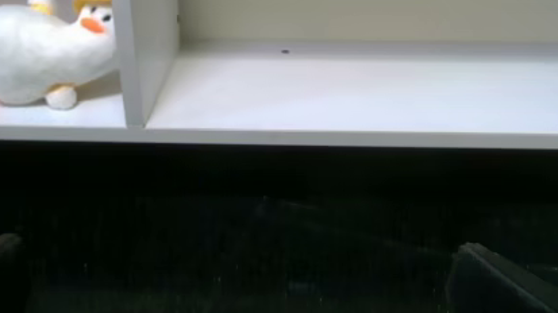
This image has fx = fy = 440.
Operator: Would you say the gripper sits to the left of the white plush duck?
A) No
B) Yes
Robot: A)
Operator: If we drive the gripper forward 7 in, do the fingertips stop short of the point where they'd be even with the white plush duck?
A) Yes
B) No
Robot: A)
